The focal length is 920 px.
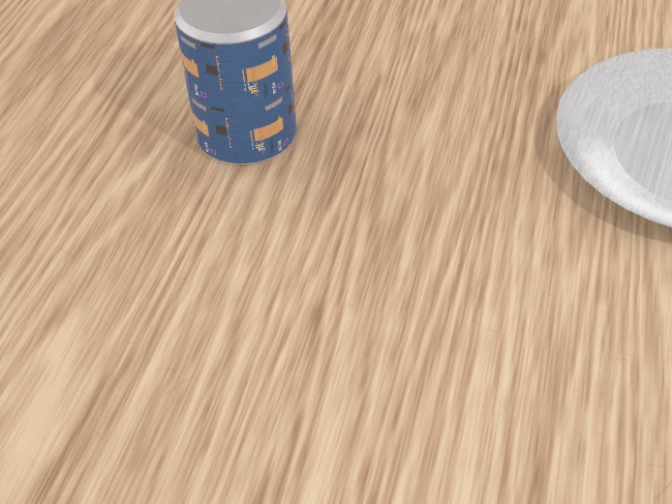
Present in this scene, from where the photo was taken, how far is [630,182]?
0.634 metres

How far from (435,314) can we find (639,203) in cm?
16.1

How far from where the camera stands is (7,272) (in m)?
0.604

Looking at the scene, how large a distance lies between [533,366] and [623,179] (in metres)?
0.173

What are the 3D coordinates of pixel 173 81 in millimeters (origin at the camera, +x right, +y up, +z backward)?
(-129, 135, -739)

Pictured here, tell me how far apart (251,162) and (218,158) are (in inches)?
0.95

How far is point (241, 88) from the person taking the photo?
61.4cm

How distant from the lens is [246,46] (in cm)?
59.2

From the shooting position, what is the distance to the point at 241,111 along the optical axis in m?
0.628

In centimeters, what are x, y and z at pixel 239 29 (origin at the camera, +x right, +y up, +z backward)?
(-6.1, 14.1, -59.1)

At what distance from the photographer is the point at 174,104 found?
0.719 meters

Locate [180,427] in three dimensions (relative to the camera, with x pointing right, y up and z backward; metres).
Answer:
(-0.087, -0.099, -0.519)

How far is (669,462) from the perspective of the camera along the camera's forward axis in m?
0.493

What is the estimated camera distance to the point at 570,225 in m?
0.617

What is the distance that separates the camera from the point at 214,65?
602mm

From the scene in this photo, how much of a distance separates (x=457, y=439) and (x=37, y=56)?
483 mm
